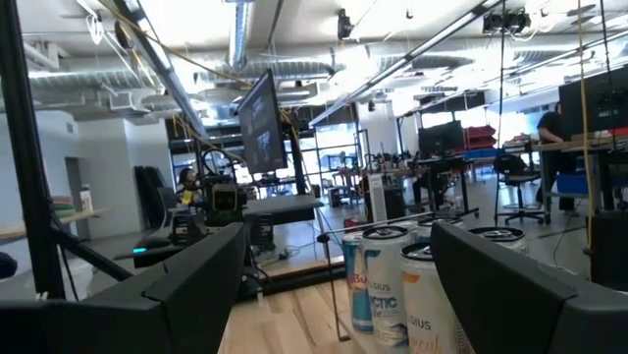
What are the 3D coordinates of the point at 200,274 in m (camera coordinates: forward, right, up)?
(0.071, -0.025, -0.021)

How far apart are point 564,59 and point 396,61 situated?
2.944 meters

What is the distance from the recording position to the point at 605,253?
1.860 m

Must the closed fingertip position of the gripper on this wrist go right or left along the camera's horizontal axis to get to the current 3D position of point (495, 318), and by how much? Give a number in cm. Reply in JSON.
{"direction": "right", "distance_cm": 3.3}

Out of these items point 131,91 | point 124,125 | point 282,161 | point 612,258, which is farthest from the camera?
point 124,125

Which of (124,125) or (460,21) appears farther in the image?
(124,125)

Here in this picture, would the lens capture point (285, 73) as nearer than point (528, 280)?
No

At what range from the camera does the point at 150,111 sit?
4875 mm

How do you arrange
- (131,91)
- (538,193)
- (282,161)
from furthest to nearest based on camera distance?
(131,91) → (538,193) → (282,161)

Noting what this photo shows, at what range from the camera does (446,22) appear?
13.469 ft

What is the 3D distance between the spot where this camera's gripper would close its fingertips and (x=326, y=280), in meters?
0.722

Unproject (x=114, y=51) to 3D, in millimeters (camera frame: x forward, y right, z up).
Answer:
(3863, -2431, 1571)

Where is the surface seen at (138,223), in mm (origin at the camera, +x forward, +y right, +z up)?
(5042, -2767, -706)

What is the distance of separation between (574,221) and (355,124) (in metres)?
3.193

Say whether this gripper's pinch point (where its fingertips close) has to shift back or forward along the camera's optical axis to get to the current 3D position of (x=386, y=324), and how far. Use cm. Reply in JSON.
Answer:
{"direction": "forward", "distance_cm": 24.9}

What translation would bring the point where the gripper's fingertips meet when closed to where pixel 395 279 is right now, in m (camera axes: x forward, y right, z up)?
(0.241, 0.083, -0.092)

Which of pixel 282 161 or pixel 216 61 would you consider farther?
pixel 216 61

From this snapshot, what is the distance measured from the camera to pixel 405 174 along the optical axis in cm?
476.7

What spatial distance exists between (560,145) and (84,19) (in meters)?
5.077

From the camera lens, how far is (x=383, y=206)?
395.9 centimetres

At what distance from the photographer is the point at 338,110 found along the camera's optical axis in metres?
5.355

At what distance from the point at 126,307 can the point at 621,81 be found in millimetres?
3009

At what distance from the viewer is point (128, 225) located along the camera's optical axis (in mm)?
5009

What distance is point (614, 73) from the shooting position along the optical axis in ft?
6.965

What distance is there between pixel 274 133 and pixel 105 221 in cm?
494.4

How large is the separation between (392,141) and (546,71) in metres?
2.723

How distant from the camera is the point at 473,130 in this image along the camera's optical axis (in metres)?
4.813
